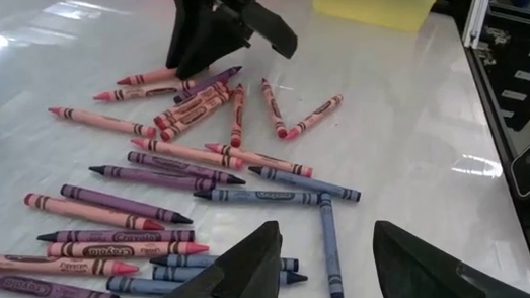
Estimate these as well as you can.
Which lies at a greater distance from the gripper's fingertips, the purple crayon at (72, 192) or the blue crayon at (275, 175)? -> the purple crayon
The pink wax crayon at (101, 121) doesn't move. Which way, right or left, does the blue crayon at (275, 175) need to travel in the image to reach it? -> left
Does a forward move of 10 centimetres leave the gripper's fingertips short of the pink wax crayon at (101, 121)? Write 1 for yes and 0 for no. -> 1
